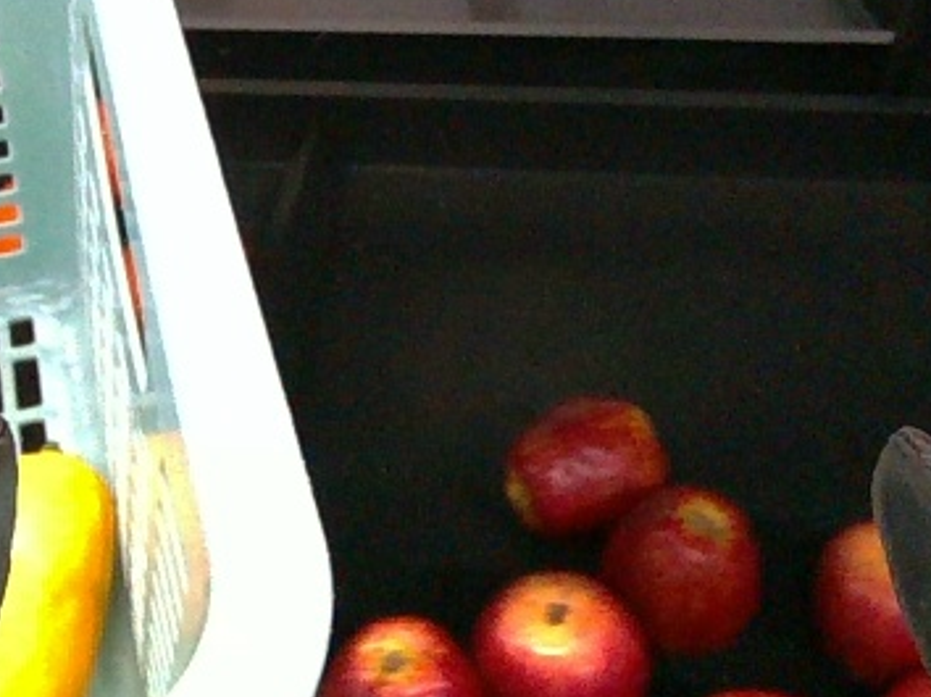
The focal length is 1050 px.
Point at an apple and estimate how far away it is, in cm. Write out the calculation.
Pixel: (564, 656)
Opposite edges: (474, 660), (650, 660)
Apparent size = 650 - 474 = 176 px
Physical size ≈ 8.3 cm
Distance = focal length × physical size / apparent size = 1050 × 8.3 / 176 = 49.5 cm
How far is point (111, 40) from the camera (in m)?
0.234
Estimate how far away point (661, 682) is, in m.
0.511
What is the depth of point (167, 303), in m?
0.190
